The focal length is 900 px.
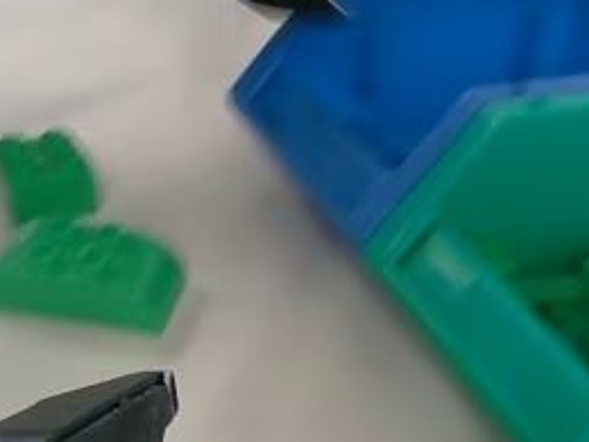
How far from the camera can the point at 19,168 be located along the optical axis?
13.51 inches

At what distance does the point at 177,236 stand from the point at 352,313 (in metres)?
0.079

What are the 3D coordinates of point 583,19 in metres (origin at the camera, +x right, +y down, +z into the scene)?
(0.133, -0.094, 0.411)

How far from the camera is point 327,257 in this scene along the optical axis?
1.134 feet

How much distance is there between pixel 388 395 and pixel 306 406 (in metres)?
0.026

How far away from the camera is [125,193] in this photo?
1.237 ft

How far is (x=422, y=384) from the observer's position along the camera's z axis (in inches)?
11.25

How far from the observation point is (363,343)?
0.993 ft

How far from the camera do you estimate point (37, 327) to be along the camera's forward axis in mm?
308

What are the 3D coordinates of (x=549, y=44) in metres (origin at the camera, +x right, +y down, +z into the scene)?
(0.121, -0.085, 0.426)

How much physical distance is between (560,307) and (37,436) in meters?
0.254

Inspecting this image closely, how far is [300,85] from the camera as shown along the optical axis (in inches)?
14.15

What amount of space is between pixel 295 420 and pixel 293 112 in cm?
12.8

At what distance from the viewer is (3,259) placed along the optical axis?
0.308 metres

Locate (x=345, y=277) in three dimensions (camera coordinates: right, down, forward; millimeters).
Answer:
(19, 21, 334)

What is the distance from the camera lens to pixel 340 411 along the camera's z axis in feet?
0.906
